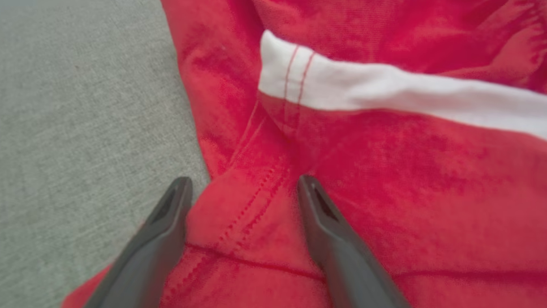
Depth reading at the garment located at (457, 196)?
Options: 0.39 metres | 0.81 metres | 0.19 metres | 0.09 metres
0.09 metres
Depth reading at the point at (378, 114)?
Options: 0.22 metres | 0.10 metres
0.10 metres
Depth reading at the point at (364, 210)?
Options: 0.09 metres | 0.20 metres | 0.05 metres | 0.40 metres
0.09 metres
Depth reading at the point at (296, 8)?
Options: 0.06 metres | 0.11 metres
0.11 metres
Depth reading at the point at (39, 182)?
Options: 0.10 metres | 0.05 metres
0.10 metres
